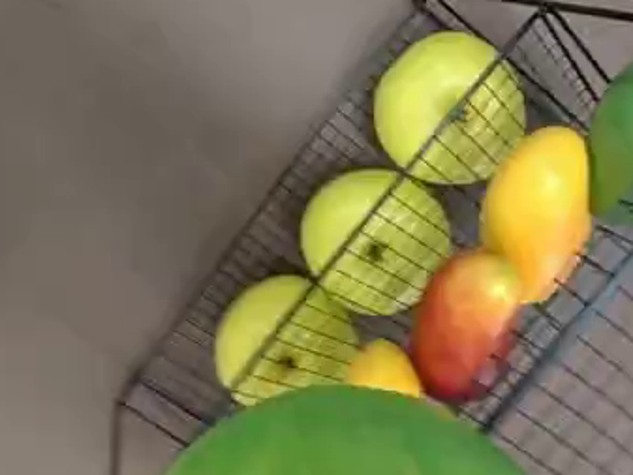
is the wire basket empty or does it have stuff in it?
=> It has several pieces of fruit in it.
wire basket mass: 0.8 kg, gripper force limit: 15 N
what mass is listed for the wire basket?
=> 0.8 kg
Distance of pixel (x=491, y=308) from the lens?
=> About 40 cm from the camera.
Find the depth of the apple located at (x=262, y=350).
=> The camera is 42 cm from the apple located at (x=262, y=350).
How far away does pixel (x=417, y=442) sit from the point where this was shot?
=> I'd estimate 11 cm.
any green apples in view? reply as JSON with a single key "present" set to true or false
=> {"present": true}
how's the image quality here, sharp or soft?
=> a bit soft and blurry
